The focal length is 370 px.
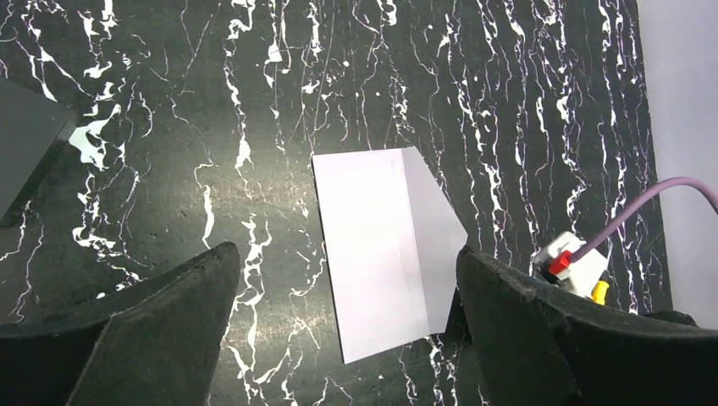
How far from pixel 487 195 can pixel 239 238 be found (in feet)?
1.041

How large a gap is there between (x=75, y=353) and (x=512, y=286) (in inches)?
3.84

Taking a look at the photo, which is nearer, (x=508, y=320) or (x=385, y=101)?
(x=508, y=320)

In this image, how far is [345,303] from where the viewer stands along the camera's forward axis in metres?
0.386

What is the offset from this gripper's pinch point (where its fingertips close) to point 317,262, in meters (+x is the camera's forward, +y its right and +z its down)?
(0.228, -0.034, 0.040)

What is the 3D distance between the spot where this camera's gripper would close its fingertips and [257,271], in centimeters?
22.6

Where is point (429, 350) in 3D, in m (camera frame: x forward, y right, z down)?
(0.427, 0.090, 0.169)

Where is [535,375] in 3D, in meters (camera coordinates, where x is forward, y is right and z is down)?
(0.085, 0.043, 0.040)

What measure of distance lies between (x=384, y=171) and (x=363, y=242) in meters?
0.084

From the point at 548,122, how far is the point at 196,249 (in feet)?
1.667

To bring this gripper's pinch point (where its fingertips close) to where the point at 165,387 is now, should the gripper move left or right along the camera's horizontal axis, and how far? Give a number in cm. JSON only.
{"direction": "left", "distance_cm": 4.4}

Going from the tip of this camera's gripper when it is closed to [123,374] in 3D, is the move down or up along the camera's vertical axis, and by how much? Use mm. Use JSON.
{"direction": "down", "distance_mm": 17}

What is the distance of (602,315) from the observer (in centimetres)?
7.8

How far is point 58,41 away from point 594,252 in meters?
0.495

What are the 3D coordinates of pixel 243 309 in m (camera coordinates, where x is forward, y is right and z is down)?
(0.344, -0.103, 0.097)

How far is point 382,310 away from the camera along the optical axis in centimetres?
40.2

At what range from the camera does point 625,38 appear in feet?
2.101

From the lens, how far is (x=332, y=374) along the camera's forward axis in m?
0.376

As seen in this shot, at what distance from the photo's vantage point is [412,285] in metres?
0.421

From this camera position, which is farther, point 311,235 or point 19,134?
point 311,235

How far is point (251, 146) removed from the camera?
0.358m

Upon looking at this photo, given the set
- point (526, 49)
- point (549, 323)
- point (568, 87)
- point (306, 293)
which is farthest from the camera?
point (568, 87)

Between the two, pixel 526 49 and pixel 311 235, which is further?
pixel 526 49

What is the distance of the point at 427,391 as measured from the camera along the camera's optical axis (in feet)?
1.383

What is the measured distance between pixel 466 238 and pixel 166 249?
337mm

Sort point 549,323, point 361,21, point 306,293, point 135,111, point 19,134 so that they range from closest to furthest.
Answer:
point 549,323 → point 19,134 → point 135,111 → point 306,293 → point 361,21

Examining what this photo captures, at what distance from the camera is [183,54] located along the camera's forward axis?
33.7 centimetres
